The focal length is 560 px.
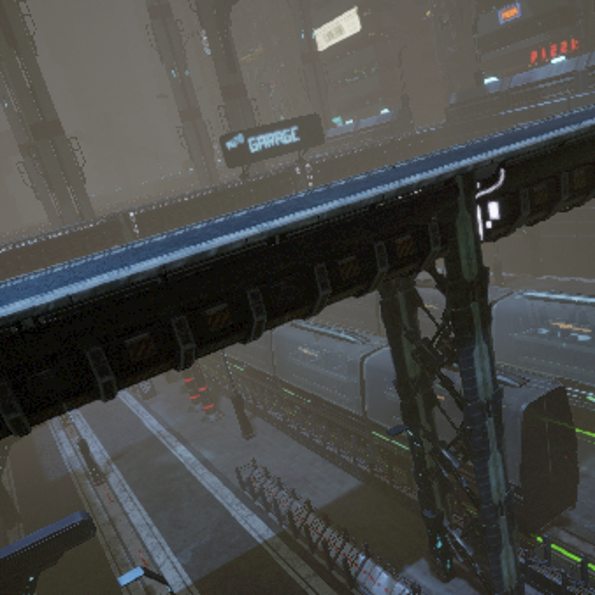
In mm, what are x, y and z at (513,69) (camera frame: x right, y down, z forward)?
(20026, -20447, 55571)

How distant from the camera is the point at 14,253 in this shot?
113 feet

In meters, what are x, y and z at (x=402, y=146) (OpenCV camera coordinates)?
(8.77, -11.98, 48.87)

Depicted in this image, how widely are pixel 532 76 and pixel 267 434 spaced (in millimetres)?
30521

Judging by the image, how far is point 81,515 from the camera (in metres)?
15.9

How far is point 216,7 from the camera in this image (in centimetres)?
4928

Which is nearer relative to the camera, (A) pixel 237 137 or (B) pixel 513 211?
(B) pixel 513 211

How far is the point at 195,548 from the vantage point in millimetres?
20827

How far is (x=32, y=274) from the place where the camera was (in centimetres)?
1123

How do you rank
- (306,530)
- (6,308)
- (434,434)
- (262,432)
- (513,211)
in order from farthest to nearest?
(262,432) → (306,530) → (434,434) → (513,211) → (6,308)

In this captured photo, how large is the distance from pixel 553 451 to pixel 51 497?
79.1ft

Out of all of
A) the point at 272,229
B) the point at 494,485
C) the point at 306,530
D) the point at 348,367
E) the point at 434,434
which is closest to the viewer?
the point at 272,229

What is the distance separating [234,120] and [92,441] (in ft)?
99.5

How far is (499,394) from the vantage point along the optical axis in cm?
1337

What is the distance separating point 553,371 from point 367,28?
5660 centimetres

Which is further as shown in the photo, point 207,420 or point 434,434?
point 207,420

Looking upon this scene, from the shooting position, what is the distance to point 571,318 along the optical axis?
23.6 m

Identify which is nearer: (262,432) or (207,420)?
(262,432)

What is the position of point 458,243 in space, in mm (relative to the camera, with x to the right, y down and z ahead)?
(3454, -1064, 12235)

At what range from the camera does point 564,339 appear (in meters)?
22.5

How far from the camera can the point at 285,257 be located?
9.54m

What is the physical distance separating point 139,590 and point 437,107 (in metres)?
69.5

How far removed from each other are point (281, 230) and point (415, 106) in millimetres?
69887
